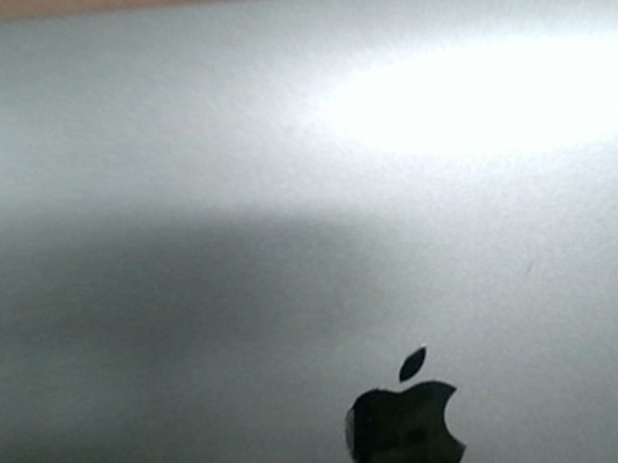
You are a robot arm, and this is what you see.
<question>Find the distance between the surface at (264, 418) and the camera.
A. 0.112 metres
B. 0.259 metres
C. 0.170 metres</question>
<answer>C. 0.170 metres</answer>
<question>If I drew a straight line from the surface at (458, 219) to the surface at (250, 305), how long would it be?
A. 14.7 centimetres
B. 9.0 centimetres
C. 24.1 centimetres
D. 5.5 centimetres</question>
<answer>D. 5.5 centimetres</answer>
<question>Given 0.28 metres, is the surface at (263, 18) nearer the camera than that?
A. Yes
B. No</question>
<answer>A. Yes</answer>
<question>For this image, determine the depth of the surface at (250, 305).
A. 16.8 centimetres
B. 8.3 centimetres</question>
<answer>A. 16.8 centimetres</answer>
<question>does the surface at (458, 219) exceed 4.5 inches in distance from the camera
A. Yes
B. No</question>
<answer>A. Yes</answer>
